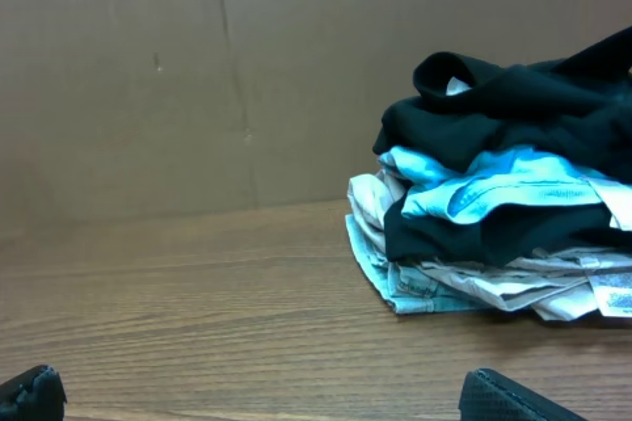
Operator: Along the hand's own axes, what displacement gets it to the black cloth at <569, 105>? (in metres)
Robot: Right: 0.220 meters / up: 0.030 meters / forward: 0.243 meters
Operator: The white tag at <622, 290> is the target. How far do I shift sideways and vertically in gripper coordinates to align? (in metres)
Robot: Right: 0.257 meters / down: 0.090 meters
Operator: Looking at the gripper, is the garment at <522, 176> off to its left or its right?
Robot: Right
